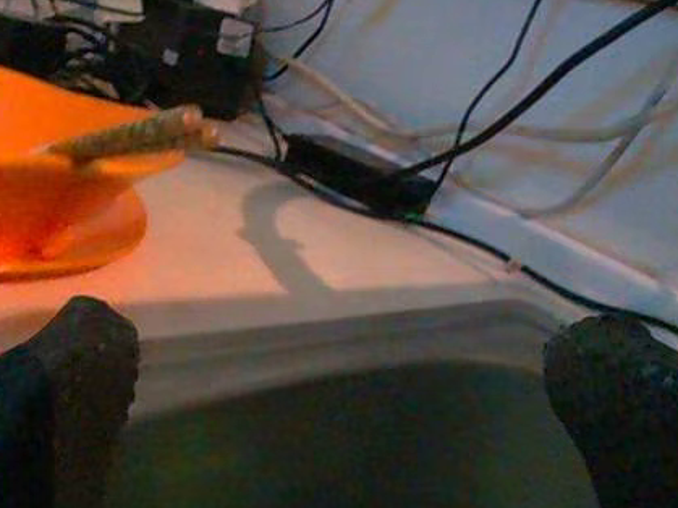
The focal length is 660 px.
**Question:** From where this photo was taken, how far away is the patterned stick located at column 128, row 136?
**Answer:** Its depth is about 19.8 centimetres.

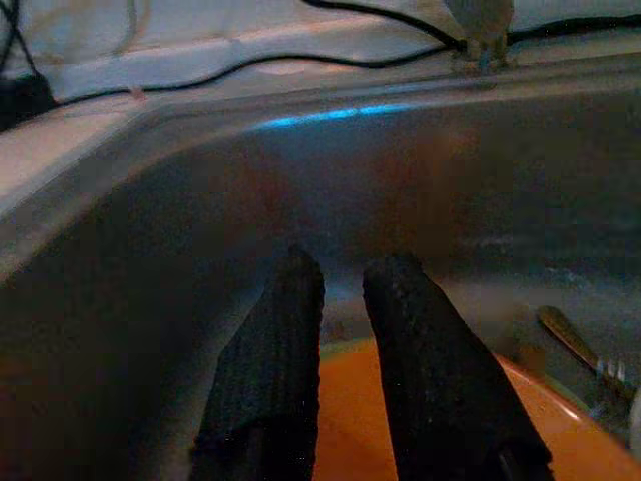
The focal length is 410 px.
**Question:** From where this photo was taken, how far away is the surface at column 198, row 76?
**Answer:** Its depth is about 35.8 centimetres.

